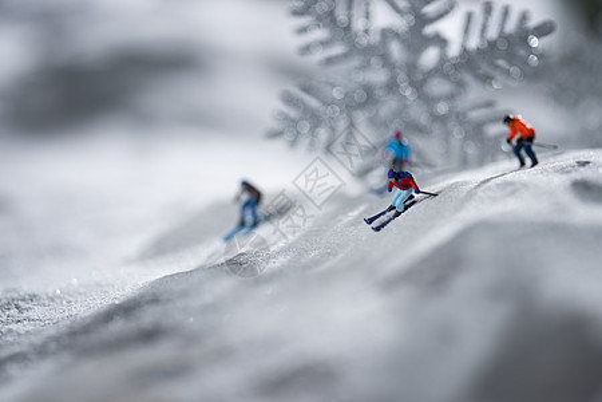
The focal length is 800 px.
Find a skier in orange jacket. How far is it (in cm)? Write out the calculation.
Location: (522, 138)
Opposite edges: (511, 115), (533, 166)
Size in pixels = √((533 − 511)² + (166 − 115)²) = 56 px
Physical size ≈ 1.6 cm
Distance = focal length × physical size ÷ size in pixels = 800 × 1.6 ÷ 56 = 22.9 cm
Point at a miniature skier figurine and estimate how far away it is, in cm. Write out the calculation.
Location: (397, 197)
Opposite edges: (376, 231), (410, 173)
Size in pixels = √((410 − 376)² + (231 − 173)²) = 67 px
Physical size ≈ 1.8 cm
Distance = focal length × physical size ÷ size in pixels = 800 × 1.8 ÷ 67 = 21.5 cm
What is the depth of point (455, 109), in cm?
28.7
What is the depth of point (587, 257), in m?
0.171
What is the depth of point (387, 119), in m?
0.296
